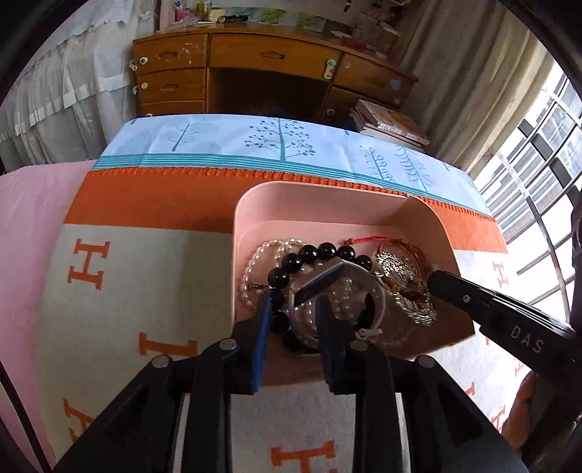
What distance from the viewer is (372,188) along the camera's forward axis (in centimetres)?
23.6

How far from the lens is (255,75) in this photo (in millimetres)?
694

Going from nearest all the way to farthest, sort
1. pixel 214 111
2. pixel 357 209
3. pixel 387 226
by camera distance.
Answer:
pixel 357 209
pixel 387 226
pixel 214 111

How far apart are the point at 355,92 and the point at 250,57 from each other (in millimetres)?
439

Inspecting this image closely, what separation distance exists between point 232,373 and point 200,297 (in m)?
0.090

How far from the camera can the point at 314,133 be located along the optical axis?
0.901 feet

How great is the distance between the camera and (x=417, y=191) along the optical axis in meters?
0.262

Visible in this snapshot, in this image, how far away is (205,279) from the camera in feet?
0.504

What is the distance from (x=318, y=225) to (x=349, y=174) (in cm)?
9.5

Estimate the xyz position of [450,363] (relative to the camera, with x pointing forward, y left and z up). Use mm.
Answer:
(153, -157, -114)

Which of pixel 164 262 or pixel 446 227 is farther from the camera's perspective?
pixel 446 227

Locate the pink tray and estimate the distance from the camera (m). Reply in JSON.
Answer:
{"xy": [255, 204], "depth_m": 0.156}

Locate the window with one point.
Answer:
[538,153]

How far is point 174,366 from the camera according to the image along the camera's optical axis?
0.066 metres

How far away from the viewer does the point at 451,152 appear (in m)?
0.525

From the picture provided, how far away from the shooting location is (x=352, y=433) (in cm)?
11.5

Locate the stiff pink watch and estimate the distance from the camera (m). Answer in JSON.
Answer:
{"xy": [378, 300], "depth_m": 0.141}

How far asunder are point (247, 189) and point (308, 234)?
71mm

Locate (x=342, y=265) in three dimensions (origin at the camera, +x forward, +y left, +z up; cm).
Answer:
(14.8, -3.6, -1.3)
